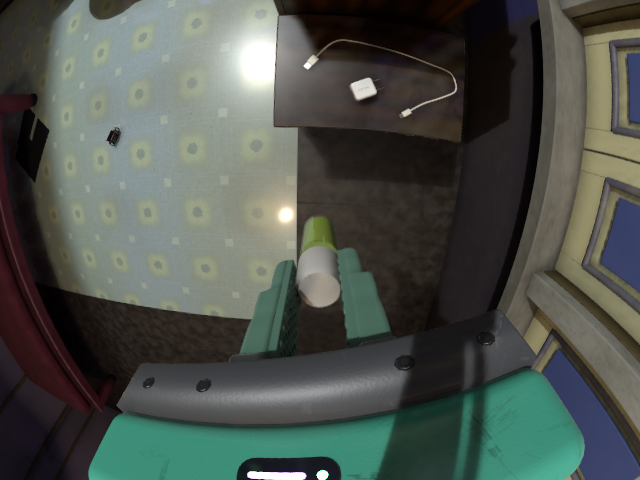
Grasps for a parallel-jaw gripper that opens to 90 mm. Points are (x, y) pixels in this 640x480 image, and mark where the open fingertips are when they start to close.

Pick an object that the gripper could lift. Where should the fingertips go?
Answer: [[346, 95], [377, 84]]

